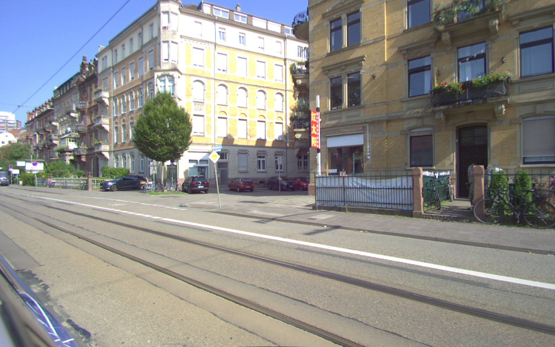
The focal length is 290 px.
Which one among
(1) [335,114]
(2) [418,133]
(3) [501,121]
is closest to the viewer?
(3) [501,121]

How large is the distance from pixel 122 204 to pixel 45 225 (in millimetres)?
7783

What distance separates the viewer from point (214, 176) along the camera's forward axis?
111 ft

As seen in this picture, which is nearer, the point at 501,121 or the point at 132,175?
the point at 501,121

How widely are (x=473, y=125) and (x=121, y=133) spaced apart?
39361 millimetres

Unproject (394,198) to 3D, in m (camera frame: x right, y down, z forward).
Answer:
(4.23, 0.88, 10.05)

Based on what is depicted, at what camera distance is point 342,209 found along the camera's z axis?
1121 centimetres

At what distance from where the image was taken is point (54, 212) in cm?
1270

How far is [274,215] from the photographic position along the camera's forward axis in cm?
1106

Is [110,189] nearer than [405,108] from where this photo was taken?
No

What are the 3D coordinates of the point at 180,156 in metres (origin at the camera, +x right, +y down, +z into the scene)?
(-8.93, -1.53, 27.71)

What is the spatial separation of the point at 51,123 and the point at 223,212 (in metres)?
63.5

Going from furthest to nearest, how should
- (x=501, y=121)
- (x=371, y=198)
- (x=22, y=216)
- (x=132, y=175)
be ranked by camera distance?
(x=132, y=175) → (x=501, y=121) → (x=22, y=216) → (x=371, y=198)

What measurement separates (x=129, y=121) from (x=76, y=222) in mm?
31164

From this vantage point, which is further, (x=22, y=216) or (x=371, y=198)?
(x=22, y=216)

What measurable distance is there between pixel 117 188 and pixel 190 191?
8.79 meters

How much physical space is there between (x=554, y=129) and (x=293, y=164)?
93.0 feet

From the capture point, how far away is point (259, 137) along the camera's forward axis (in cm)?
3694

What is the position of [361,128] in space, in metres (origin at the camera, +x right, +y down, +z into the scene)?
(5.18, -2.50, 16.85)

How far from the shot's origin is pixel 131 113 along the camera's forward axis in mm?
36965

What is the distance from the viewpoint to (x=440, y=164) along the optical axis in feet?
47.2

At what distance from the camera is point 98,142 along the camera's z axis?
43.4 m

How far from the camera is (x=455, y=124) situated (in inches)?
552
